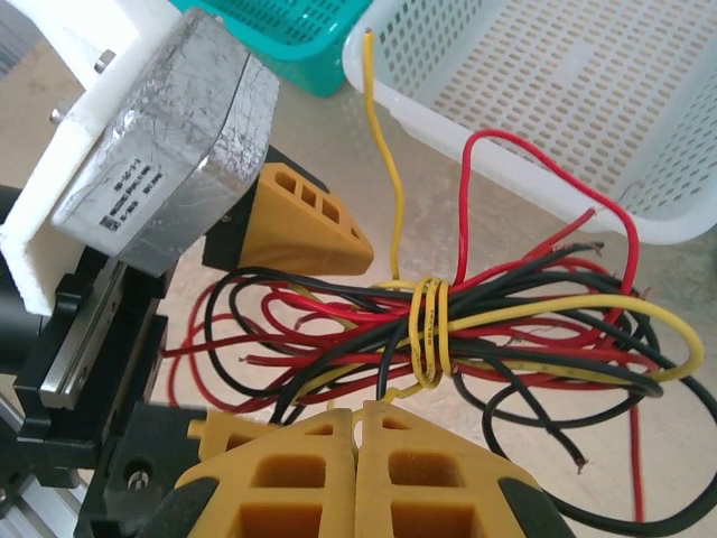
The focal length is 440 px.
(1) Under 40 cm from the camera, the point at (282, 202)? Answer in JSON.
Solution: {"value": true}
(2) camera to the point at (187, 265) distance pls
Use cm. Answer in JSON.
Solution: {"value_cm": 40.5}
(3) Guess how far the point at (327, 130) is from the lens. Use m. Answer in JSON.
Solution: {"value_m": 0.422}
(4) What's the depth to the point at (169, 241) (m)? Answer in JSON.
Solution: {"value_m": 0.107}
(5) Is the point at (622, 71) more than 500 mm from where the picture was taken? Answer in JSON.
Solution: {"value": false}
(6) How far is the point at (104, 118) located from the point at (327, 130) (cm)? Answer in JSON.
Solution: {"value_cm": 35.5}
